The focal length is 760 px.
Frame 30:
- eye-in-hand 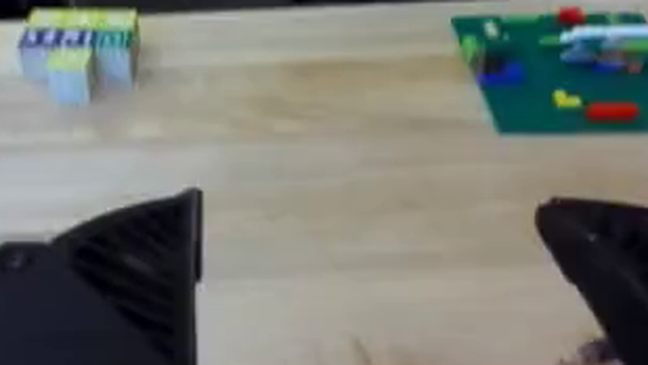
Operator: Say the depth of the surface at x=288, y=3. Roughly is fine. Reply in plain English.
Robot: The distance from the camera to the surface at x=288, y=3 is 2340 millimeters.
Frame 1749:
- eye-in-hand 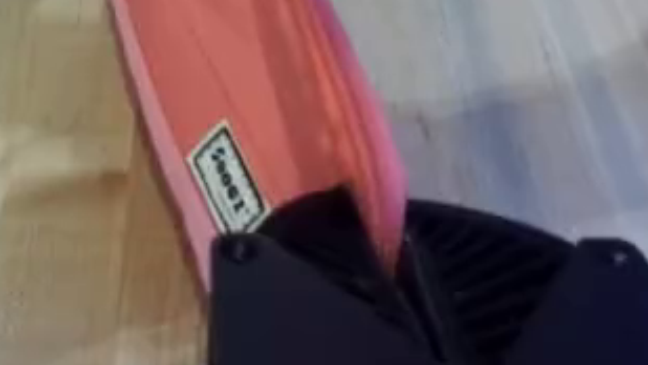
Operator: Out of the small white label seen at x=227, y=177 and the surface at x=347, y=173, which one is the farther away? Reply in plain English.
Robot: Out of the small white label seen at x=227, y=177 and the surface at x=347, y=173, the one further from the camera is the small white label seen at x=227, y=177.
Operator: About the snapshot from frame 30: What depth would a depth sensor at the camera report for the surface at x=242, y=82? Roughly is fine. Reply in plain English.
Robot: The surface at x=242, y=82 lies at roughly 583 millimeters from the camera.
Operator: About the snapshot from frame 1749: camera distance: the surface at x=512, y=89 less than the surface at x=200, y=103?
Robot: No.
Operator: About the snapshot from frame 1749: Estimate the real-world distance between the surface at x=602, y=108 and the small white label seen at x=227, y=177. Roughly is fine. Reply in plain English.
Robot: The surface at x=602, y=108 and the small white label seen at x=227, y=177 sit about 201 millimeters from each other.
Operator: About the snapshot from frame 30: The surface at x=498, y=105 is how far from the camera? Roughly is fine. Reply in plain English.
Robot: Seen from the camera, the surface at x=498, y=105 lies at a depth of 581 millimeters.
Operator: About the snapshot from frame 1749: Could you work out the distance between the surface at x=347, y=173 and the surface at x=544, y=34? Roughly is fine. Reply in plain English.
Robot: The segment joining the surface at x=347, y=173 and the surface at x=544, y=34 has a length of 217 millimeters.
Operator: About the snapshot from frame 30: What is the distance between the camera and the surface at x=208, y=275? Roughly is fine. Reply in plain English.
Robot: Along the camera's viewing axis, the surface at x=208, y=275 is 445 millimeters out.
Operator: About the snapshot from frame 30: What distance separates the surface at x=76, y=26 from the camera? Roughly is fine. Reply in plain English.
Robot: From the lens, the surface at x=76, y=26 is about 574 millimeters away.
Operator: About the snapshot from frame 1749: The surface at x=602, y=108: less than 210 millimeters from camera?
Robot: No.
